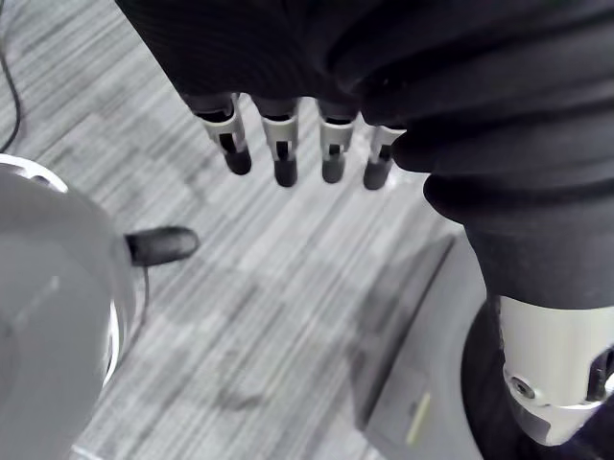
The depth of point (352, 239) is 0.693 m.
From where the picture was taken, point (49, 80) is about 0.531 m away.
Point (207, 423) lies at a distance from point (284, 58) of about 0.629 m.
